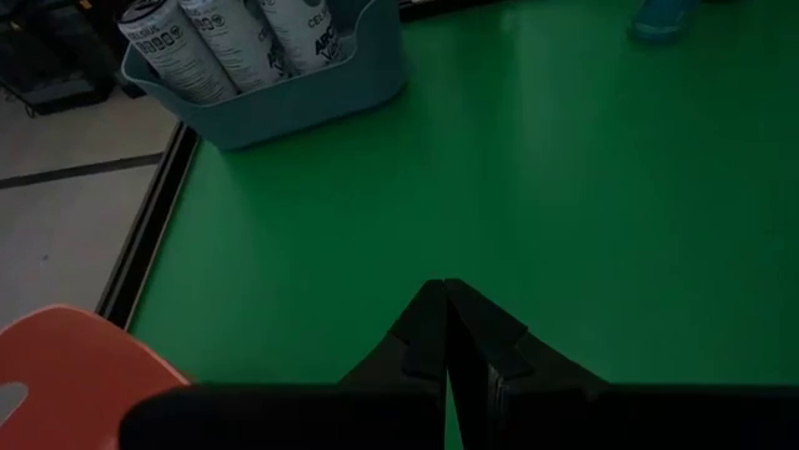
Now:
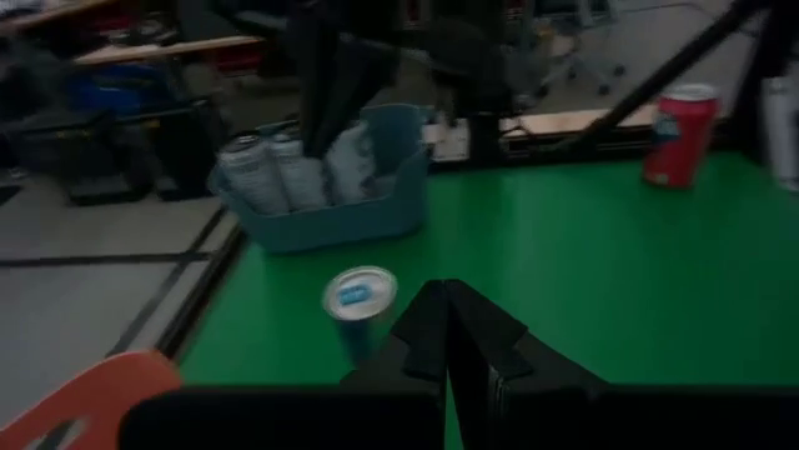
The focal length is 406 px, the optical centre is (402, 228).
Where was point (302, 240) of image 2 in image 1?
[260, 129]
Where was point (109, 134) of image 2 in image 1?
[40, 23]
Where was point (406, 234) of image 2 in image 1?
[386, 104]
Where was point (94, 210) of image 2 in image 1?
[61, 117]
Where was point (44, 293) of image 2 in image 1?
[41, 211]
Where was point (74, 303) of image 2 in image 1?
[73, 217]
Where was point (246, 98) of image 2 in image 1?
out of view
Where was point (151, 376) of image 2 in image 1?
[84, 335]
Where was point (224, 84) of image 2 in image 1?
out of view
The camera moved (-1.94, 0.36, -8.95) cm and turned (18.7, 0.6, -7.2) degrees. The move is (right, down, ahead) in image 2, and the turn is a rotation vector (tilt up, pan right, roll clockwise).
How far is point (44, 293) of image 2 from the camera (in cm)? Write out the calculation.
Match in image 1: (41, 211)
Lens distortion: small
Corrected for the turn = (41, 211) rotated by (-18.7, -0.6, 7.2) degrees = (22, 299)
Disparity in x = 22 - 44 = -22 px
Pixels from centre = 22 - 402 = -380 px
Depth = (focal length · move right - pixels from centre · move ahead) / disparity = (406 · (-1.94) - (-380) · (-8.95)) / (-22) = (-787.64 - 3401) / (-22) = -4188.64 / (-22) = 190.4 cm
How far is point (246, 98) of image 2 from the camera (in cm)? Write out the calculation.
Match in image 1: out of view, so can't triangulate
Depth by eye ≈ 367.4 cm
